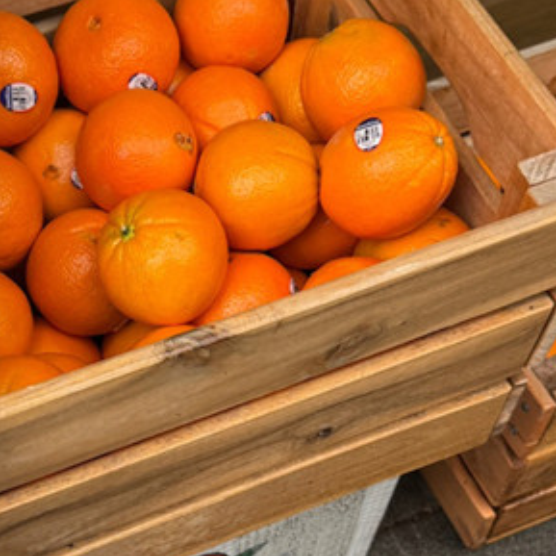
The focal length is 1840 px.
The orange fruit at pixel (162, 256) is roughly 7.0 cm across.
The segment joining the wooden slat at pixel (268, 353) and the wooden crate at pixel (304, 347) has a length of 2.3 cm.
